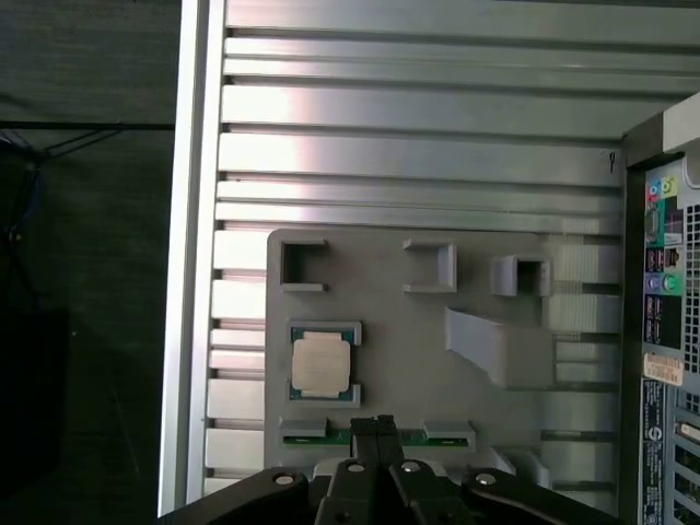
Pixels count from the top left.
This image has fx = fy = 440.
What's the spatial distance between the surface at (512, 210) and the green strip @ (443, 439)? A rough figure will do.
19 cm.
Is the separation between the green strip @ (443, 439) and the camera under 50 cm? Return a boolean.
True
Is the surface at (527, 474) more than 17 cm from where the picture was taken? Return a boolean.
True
